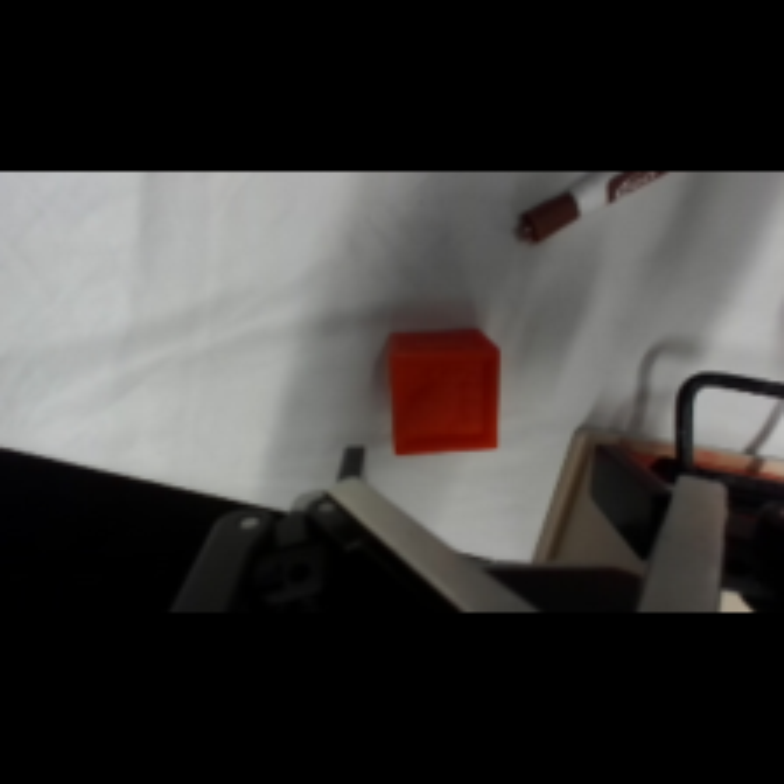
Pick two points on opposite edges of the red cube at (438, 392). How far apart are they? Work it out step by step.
Actual size ≈ 5.6 cm
Edge pixels: (390, 392), (498, 392)
Size in the image = 498 − 390 = 108 px
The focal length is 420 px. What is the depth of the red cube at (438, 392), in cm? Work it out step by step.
Distance from the camera = focal length × actual size / size in the image = 420 × 5.6 / 108 = 21.8 cm
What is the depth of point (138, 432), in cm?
27.4
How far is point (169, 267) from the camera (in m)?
0.241
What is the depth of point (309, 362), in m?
0.261
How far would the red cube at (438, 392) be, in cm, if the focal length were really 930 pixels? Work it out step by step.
Distance from the camera = focal length × actual size / size in the image = 930 × 5.6 / 108 = 48.2 cm
